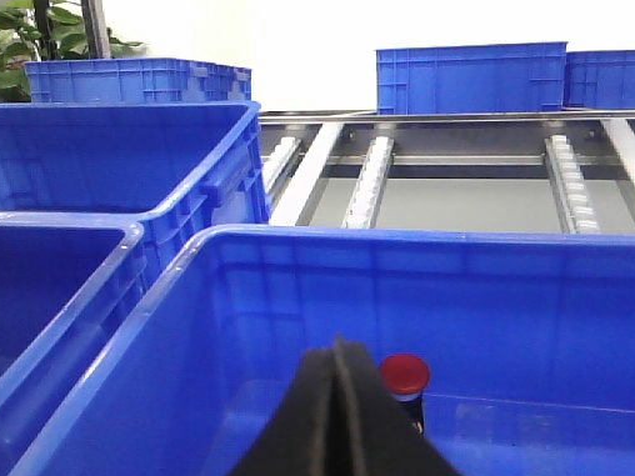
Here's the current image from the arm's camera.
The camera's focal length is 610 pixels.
| pixel [39, 312] z-depth | 0.580 meters. |
| depth to pixel [76, 124] | 0.843 meters. |
| depth to pixel [556, 140] | 0.989 meters. |
| lens-to-pixel [284, 166] distance | 1.029 meters. |
| pixel [600, 64] distance to camera | 1.485 meters. |
| camera depth of pixel [628, 451] | 0.456 meters. |
| pixel [628, 451] to pixel [39, 312] dist | 0.511 meters. |
